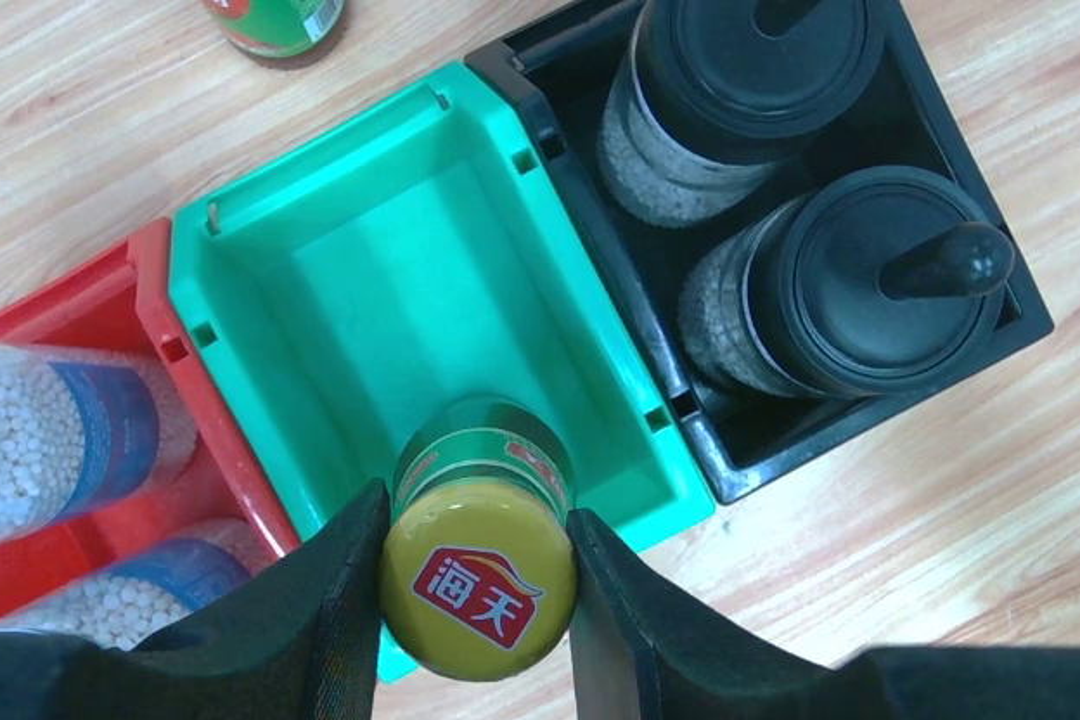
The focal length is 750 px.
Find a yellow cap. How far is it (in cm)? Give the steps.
Position in the image: (476, 549)
Opposite edges: (478, 478), (478, 679)
Size in the image = 679 − 478 = 201 px
Physical size ≈ 3.2 cm
Depth = focal length × physical size / size in the image = 750 × 3.2 / 201 = 11.9 cm
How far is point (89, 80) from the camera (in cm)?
30.1
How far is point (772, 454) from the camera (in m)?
0.236
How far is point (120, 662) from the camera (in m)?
0.037
